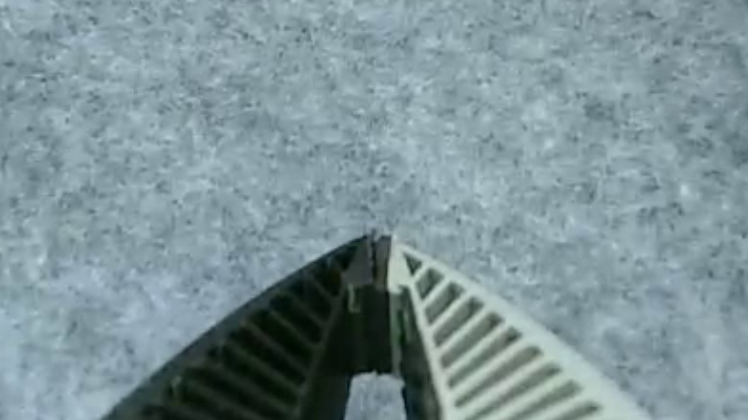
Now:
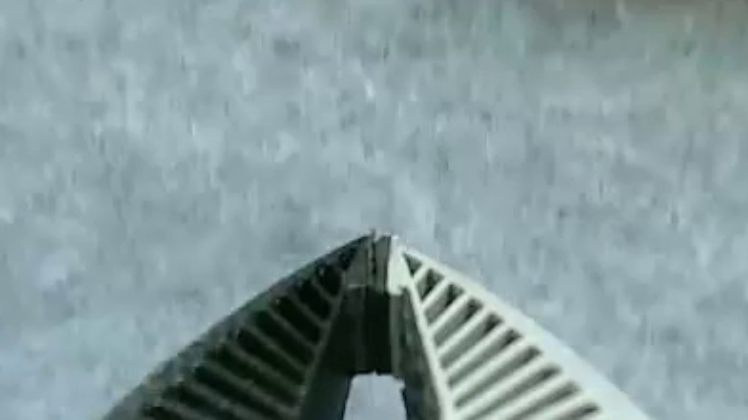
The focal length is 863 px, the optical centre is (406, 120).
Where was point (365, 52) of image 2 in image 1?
[686, 132]
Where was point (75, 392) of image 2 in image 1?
out of view
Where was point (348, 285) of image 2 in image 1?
on the gripper
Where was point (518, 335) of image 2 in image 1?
on the gripper
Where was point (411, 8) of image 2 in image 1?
out of view
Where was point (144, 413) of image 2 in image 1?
on the gripper
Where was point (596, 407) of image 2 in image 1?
on the gripper
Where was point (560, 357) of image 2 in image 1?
on the gripper
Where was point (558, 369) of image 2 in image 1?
on the gripper
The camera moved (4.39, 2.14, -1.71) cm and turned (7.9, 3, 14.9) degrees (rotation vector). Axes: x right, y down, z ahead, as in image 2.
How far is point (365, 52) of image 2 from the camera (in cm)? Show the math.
Match in image 1: (686, 132)
Lens distortion: small
Without the rotation = (686, 132) rotated by (-7.9, -3, -14.9) degrees = (648, 183)
Parallax in x = 648 - 365 = 283 px
Pixels from centre = 648 - 406 = 242 px
Depth = (focal length * move right - pixels from centre * move ahead) / parallax = (863 * 4.39 - 242 * (-1.71)) / 283 = (3788.57 - (-413.82)) / 283 = 4202.39 / 283 = 14.8 cm
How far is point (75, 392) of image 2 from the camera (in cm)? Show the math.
Match in image 1: out of view, so can't triangulate
Depth by eye ≈ 13.7 cm
